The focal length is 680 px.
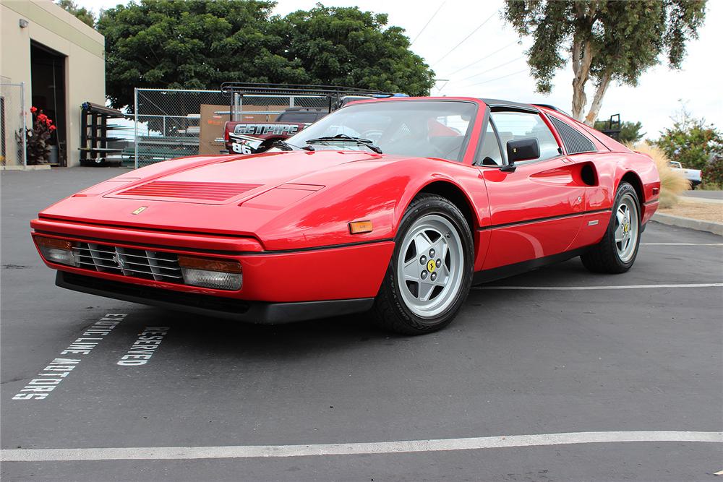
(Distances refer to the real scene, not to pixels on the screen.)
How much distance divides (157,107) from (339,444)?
2064 cm

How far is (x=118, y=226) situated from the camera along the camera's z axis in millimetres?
2951

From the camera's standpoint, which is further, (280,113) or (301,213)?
(280,113)

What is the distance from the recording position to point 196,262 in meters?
2.72

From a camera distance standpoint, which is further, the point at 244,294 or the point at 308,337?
the point at 308,337

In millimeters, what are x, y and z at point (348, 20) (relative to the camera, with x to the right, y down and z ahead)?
(-637, -10494, 32594)

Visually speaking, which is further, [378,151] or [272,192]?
[378,151]

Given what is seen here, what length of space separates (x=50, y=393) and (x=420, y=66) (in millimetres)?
35180

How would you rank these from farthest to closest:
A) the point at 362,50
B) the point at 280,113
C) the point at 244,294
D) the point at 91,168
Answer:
1. the point at 362,50
2. the point at 91,168
3. the point at 280,113
4. the point at 244,294

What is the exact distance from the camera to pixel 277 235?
2678mm

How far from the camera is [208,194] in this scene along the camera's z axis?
306cm

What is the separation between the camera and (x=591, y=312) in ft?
13.2

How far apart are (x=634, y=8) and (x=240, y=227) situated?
22.5m

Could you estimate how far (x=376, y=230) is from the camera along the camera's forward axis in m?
2.99

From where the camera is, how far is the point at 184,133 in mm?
20781

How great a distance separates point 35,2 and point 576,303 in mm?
20823

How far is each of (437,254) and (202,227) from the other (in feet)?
4.07

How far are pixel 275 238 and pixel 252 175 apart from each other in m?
0.70

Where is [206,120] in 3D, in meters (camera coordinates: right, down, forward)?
(-4.36, -3.40, 19.27)

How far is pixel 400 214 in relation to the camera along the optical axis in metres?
3.10

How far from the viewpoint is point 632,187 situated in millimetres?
5305

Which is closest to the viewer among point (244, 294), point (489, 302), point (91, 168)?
point (244, 294)

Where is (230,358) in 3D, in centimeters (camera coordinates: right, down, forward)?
(-57, 51, 299)
